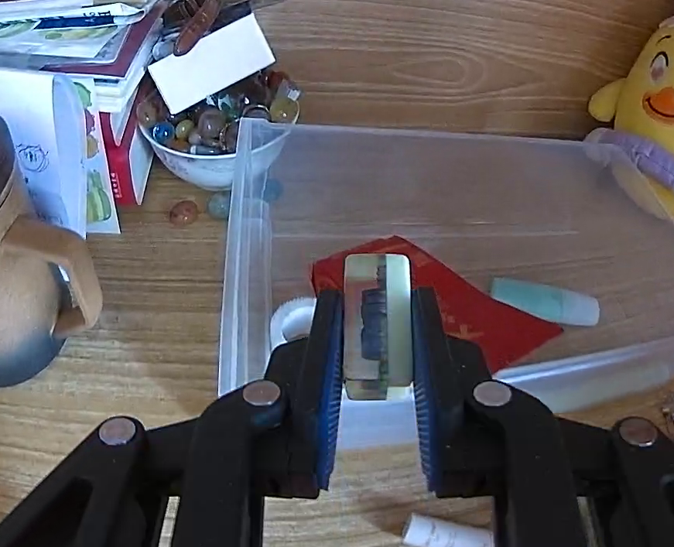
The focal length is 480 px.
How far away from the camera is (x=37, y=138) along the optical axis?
0.185 metres

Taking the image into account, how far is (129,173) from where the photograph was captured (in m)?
0.266

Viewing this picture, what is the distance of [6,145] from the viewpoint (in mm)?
163

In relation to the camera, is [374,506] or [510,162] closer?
[374,506]

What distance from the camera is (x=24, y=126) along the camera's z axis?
17.9 cm

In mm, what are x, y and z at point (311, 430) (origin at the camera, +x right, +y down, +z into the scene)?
(-4, 26, 76)

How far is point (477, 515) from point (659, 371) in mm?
130

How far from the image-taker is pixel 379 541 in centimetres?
19.1

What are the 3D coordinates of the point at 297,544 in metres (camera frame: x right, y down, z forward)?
(-0.020, 0.122, 0.187)

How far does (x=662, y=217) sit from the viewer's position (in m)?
0.245

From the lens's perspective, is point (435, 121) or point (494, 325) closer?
point (494, 325)

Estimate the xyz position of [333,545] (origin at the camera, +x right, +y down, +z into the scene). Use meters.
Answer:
(-0.004, 0.123, 0.188)

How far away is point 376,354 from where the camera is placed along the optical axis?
10.8 centimetres

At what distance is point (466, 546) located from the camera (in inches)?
6.99

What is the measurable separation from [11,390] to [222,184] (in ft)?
0.598

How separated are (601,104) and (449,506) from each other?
0.369 metres

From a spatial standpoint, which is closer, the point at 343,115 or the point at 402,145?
the point at 402,145

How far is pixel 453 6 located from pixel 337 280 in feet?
0.767

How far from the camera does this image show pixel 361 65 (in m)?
0.342

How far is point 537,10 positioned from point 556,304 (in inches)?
9.47

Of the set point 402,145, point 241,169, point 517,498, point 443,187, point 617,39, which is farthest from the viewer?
point 617,39

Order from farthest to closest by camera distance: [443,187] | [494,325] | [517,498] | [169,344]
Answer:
[443,187], [169,344], [494,325], [517,498]

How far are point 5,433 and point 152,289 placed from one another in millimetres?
124
